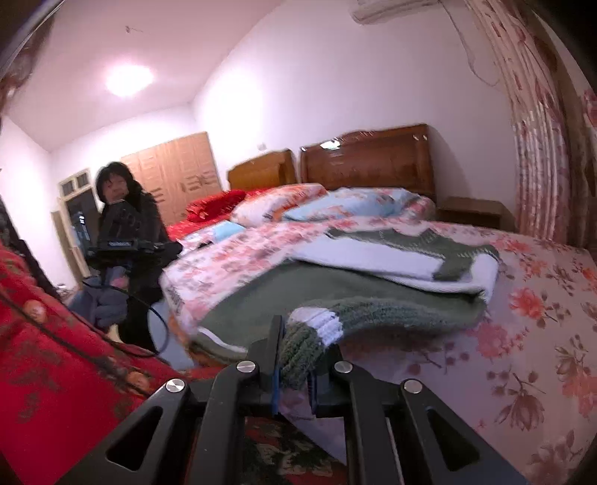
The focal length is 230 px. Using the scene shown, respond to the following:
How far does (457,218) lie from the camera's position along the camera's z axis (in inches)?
48.73

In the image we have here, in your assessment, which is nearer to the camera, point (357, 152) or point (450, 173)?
point (450, 173)

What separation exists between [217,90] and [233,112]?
803 millimetres

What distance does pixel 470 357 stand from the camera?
0.183m

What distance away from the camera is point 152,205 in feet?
3.190

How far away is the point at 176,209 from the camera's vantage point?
397.0 centimetres

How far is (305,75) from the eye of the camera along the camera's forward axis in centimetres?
192.5

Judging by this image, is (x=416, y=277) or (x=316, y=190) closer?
(x=416, y=277)

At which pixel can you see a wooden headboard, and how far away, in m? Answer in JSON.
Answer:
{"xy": [369, 160], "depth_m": 1.828}

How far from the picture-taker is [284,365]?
3.27 inches

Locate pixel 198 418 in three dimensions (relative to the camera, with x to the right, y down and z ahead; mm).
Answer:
(-33, 55, 61)

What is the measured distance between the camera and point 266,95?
2489 millimetres

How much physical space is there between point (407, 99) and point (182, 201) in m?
4.101

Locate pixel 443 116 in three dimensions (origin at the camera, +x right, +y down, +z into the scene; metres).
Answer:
(1.146, -1.099, 1.214)

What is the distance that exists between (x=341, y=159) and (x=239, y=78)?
2.383 meters

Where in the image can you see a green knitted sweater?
(336, 291)

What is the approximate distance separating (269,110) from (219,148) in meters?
1.819

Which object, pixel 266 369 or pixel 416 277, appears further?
pixel 416 277

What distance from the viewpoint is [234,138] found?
11.335ft

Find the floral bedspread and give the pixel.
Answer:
(522,336)
